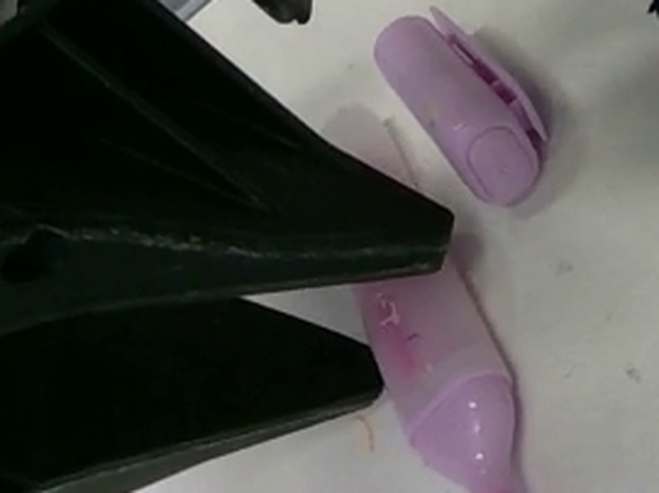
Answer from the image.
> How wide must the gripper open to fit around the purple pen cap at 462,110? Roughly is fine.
I'd say 0.02 meters.
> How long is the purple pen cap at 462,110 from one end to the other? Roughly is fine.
0.04 meters, roughly.
